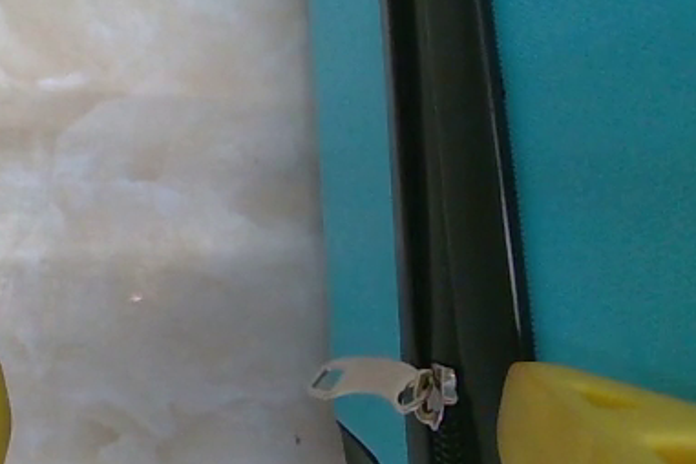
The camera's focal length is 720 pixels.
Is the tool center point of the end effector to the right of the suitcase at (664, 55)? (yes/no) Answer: no
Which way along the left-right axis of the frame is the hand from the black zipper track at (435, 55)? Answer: left
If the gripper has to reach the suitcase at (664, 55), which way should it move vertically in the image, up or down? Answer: up
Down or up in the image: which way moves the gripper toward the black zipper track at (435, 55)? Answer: up
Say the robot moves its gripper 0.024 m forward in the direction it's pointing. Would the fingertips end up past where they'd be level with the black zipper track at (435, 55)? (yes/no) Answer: no
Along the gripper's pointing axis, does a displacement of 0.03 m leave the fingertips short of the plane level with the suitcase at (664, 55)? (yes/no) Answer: no
